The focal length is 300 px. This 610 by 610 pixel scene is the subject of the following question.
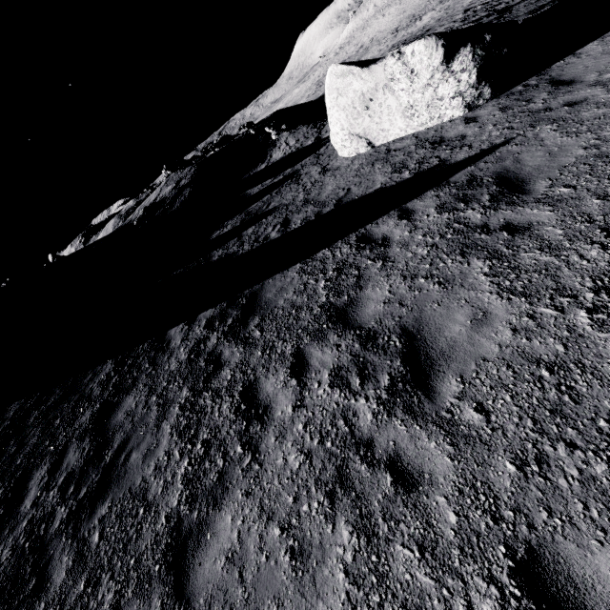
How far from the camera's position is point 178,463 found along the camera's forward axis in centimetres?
500

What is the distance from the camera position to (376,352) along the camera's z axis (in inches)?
180

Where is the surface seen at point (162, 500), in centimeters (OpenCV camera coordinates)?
(-218, 299, 466)

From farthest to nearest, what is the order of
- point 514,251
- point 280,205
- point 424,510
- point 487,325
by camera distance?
point 280,205 > point 514,251 > point 487,325 > point 424,510

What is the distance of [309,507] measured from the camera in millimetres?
3566

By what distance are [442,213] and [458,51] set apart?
204 inches

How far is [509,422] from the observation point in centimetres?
314

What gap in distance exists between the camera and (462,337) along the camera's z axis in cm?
404

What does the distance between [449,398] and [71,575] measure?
5995 mm

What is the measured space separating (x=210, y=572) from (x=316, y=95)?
2225 inches

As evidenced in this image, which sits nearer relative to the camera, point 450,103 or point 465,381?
point 465,381

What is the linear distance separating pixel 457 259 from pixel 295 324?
3.06 metres

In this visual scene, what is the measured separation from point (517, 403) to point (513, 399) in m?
0.05

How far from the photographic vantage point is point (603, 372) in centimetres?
304

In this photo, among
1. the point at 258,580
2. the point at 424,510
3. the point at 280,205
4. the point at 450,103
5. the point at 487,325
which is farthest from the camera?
the point at 280,205

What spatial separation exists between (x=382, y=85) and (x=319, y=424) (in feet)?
31.8

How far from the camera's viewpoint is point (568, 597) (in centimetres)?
224

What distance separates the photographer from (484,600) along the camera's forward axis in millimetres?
2430

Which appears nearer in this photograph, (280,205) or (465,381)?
(465,381)

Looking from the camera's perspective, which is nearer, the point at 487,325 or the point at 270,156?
the point at 487,325

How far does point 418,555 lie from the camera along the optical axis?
2.81 meters

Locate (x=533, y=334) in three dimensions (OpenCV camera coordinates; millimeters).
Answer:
(2712, 345, 3623)

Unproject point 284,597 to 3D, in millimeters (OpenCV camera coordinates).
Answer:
(-209, 2974, 3105)
